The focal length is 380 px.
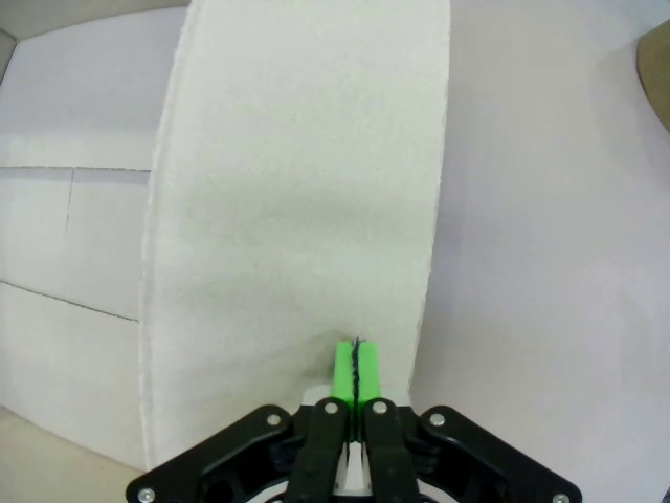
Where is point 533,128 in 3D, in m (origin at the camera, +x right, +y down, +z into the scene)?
(0.130, -0.086, 0.211)

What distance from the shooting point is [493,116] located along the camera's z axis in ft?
0.692

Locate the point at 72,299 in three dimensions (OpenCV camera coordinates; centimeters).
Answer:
(-18.9, 2.8, 22.2)

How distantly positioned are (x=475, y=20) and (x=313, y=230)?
0.198 metres

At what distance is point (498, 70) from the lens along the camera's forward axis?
0.209 metres

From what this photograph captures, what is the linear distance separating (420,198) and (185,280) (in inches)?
3.62

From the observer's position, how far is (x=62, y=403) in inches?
8.96

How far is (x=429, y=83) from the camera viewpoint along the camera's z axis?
132 millimetres

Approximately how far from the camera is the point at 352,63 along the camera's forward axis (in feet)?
0.426

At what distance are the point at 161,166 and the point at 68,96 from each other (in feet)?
0.600

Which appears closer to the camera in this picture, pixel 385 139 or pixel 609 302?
pixel 385 139

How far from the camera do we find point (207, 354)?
0.133 metres

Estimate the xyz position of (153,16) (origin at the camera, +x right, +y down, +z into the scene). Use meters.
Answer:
(-0.131, -0.176, 0.207)

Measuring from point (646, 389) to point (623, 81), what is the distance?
9.94 inches

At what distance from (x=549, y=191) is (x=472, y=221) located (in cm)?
6.0

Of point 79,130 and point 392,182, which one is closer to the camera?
point 392,182

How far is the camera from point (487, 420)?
0.737 feet

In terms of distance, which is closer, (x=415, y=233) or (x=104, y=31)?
(x=415, y=233)

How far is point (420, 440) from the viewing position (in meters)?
0.096

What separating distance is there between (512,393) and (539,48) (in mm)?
241

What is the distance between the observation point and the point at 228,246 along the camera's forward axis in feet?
0.432
